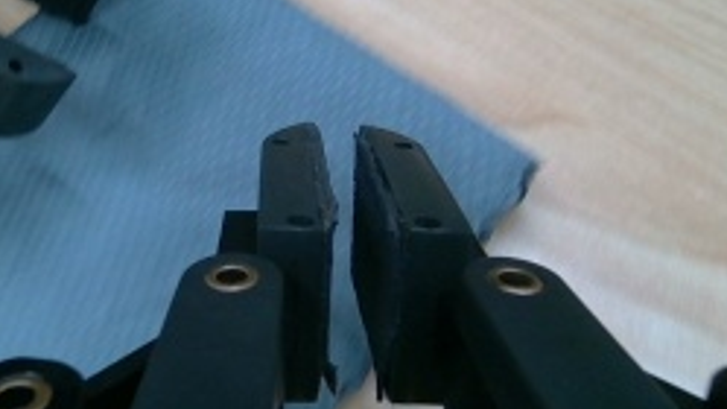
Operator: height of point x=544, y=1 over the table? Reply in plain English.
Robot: Its height is 0.0 cm.
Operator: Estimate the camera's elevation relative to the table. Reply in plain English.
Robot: The camera is at 12.4 cm.
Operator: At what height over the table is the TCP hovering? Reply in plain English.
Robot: The drop is 2.6 cm.
